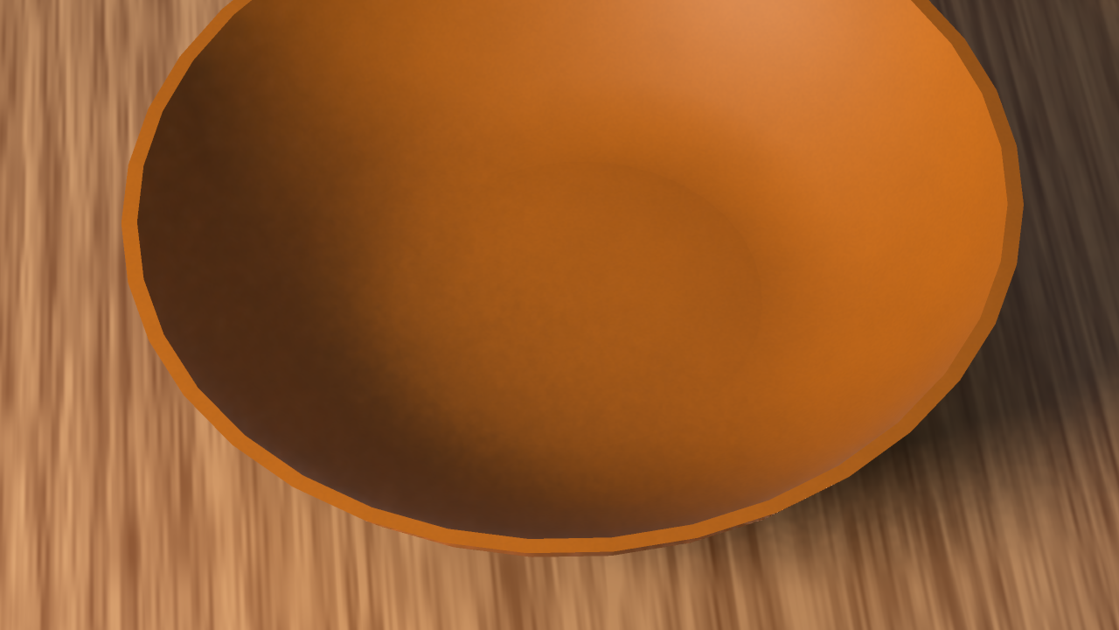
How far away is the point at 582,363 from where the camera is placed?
621 mm

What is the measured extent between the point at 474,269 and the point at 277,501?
2.57 inches

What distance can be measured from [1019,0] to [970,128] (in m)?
0.08

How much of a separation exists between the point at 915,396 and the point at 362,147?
0.14m

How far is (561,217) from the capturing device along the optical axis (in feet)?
2.12

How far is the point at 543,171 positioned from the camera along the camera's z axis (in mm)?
653

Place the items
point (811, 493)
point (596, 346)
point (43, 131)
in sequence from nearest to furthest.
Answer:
point (811, 493) < point (596, 346) < point (43, 131)

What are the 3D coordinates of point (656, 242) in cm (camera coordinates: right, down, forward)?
(1.9, -1.5, 64.0)

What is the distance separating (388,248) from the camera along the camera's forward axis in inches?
25.24

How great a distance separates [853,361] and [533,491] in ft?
0.22

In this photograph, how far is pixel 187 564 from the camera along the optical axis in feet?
1.96

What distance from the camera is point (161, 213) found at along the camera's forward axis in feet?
2.00

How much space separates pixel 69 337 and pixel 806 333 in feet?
0.48

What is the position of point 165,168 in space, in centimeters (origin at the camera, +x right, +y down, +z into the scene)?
(-7.7, -2.8, 61.7)

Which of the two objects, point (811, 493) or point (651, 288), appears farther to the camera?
point (651, 288)

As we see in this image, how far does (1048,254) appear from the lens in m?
0.64

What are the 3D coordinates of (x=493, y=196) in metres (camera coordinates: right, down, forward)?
(-0.013, -0.024, 0.649)

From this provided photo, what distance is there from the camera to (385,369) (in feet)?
2.04

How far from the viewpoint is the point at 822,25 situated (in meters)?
0.65

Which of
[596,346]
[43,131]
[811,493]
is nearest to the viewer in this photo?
[811,493]

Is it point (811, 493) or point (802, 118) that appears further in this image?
point (802, 118)

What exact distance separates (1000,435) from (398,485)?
0.12m
